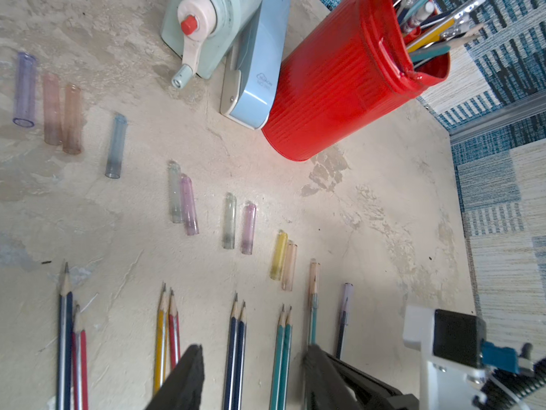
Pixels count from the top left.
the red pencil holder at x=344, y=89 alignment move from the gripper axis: 7 centimeters right / 8 centimeters up.
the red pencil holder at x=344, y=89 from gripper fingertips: 20 centimeters.
